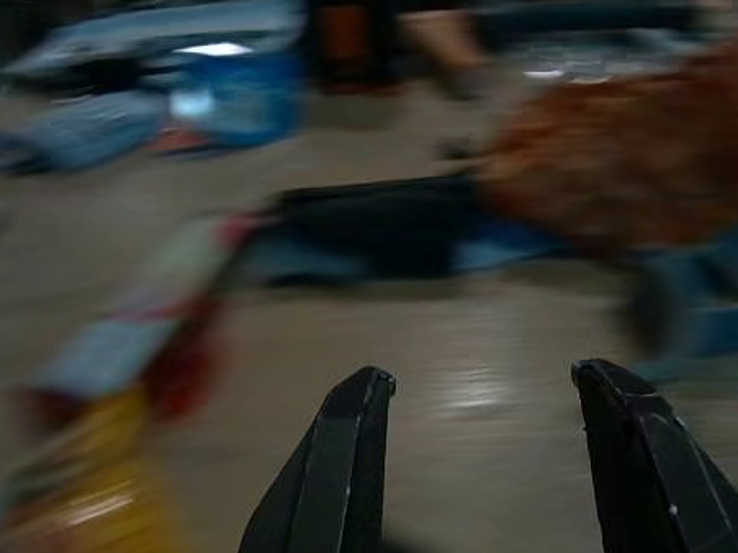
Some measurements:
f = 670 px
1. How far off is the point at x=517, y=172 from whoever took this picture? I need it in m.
The point at x=517, y=172 is at a depth of 0.338m.
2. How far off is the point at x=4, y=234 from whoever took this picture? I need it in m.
The point at x=4, y=234 is at a depth of 0.410m.
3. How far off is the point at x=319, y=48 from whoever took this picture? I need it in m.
The point at x=319, y=48 is at a depth of 0.523m.
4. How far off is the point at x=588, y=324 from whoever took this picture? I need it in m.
The point at x=588, y=324 is at a depth of 0.295m.
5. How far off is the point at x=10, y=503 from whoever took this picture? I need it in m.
The point at x=10, y=503 is at a depth of 0.188m.
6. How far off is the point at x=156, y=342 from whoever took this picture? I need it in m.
The point at x=156, y=342 is at a depth of 0.273m.
